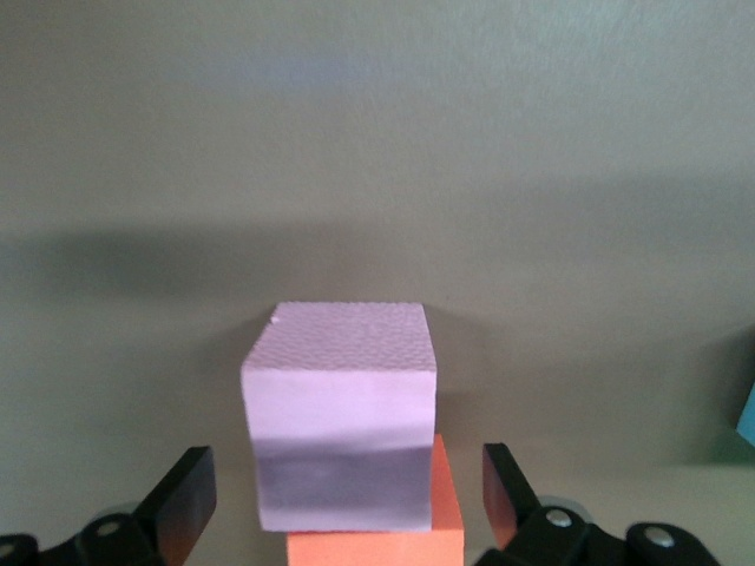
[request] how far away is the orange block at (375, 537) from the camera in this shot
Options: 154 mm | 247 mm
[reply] 154 mm
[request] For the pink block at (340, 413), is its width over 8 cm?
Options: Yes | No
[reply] No
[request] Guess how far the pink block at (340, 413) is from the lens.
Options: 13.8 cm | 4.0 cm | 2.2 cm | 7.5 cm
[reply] 13.8 cm
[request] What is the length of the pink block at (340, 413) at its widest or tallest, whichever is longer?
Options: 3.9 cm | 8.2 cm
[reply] 8.2 cm
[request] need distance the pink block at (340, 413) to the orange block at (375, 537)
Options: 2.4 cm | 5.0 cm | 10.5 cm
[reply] 5.0 cm
